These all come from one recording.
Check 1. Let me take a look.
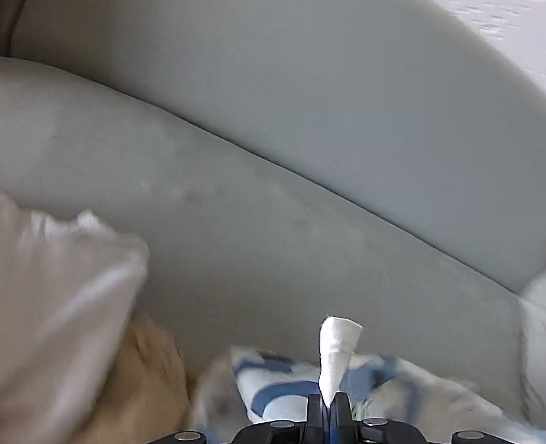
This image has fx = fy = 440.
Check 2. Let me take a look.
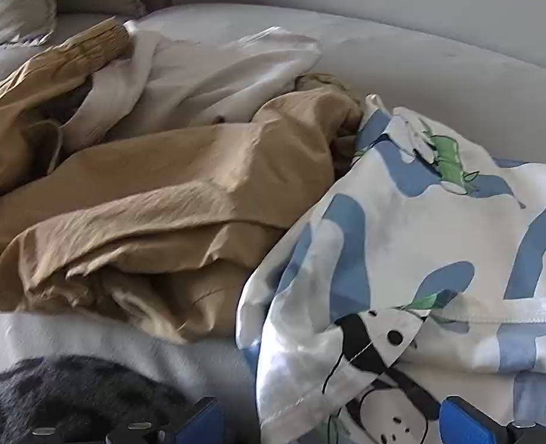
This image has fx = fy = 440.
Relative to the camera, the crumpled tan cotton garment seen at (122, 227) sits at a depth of 18.5cm.
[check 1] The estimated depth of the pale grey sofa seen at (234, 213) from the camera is 41.3cm.
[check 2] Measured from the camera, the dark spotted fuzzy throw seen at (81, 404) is 12.4cm away.
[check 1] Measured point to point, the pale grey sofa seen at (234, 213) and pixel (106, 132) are 15.6cm apart.
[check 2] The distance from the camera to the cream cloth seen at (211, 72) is 30.5cm.
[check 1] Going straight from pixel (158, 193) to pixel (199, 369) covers 16.8cm.
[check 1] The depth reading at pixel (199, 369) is 29.4cm.
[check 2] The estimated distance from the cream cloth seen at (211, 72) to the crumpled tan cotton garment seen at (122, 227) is 16.3cm.
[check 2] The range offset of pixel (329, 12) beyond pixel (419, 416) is 42.2cm.
